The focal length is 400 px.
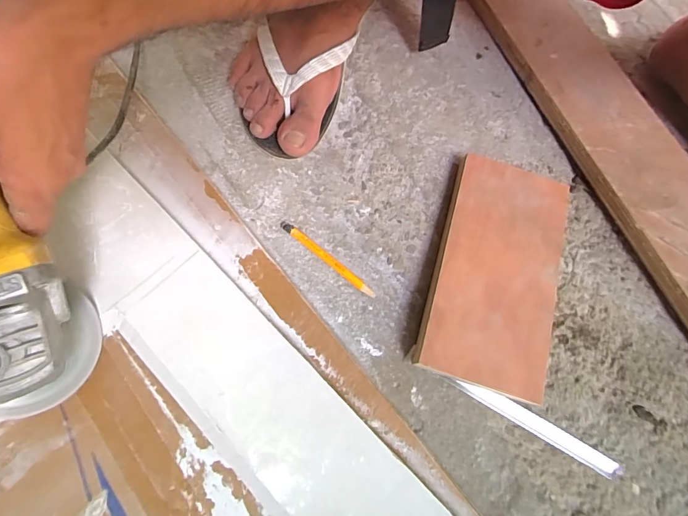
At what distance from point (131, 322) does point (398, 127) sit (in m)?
0.301

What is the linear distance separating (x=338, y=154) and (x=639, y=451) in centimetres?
35.8

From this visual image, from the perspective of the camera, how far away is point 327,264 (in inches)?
14.20

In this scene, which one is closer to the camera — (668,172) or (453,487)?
(453,487)

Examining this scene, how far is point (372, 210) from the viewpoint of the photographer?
0.379 m

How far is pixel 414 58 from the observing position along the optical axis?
16.84 inches

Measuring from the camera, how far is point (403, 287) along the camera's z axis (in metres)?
0.361

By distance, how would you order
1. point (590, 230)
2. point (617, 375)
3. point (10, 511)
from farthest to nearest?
point (590, 230)
point (617, 375)
point (10, 511)

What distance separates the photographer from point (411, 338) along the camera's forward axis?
0.344 m

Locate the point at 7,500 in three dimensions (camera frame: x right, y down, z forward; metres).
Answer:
(-0.239, 0.172, 0.273)

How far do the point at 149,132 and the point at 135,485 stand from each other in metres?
0.302

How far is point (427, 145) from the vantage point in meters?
0.399

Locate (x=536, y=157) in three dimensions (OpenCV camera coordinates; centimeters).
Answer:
(19.1, -10.0, 40.8)

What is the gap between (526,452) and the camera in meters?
0.323

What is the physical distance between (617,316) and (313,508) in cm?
30.2

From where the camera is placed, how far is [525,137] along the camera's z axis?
0.415 meters

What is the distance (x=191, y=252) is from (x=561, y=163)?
36.5 centimetres

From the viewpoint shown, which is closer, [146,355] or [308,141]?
[146,355]

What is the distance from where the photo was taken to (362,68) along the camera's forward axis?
419 mm

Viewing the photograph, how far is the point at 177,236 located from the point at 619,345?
39.1 cm

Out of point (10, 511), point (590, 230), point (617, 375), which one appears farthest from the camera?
point (590, 230)

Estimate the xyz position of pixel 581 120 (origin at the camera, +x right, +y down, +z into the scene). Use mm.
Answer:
(225, -130, 391)
